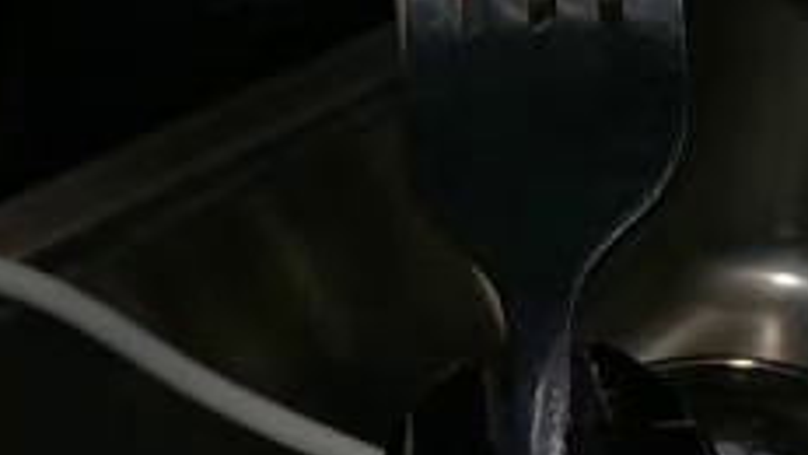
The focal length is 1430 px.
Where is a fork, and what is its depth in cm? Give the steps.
Pixel: (543, 68)
Opposite edges: (410, 119), (683, 119)
Apparent span = 683 - 410 = 273 px
Actual span ~ 2.1 cm
Depth = focal length * actual span / apparent span = 1430 * 2.1 / 273 = 11.0 cm
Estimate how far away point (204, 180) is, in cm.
45.6
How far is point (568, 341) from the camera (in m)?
0.101
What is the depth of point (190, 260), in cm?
45.2
